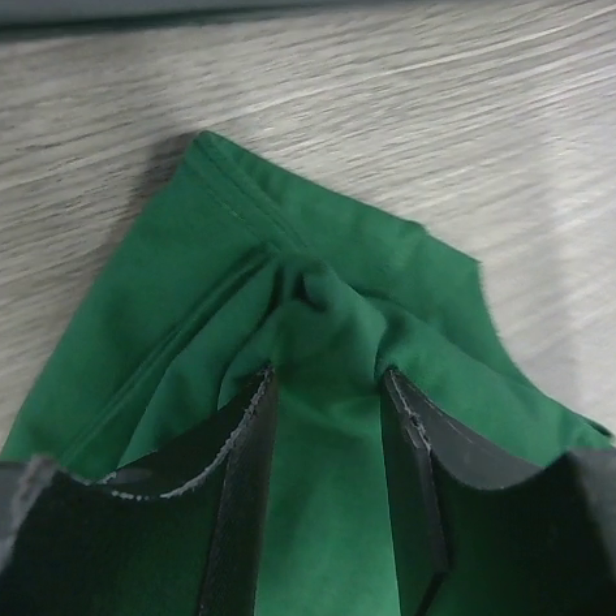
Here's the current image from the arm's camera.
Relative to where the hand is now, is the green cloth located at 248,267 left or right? It's left for the green cloth located at 248,267.
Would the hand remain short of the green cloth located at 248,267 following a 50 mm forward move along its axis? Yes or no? no
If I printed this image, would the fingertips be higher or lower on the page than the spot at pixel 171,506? In the image, the fingertips appear higher than the spot at pixel 171,506.
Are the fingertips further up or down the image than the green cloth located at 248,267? In the image, the fingertips appear further down.
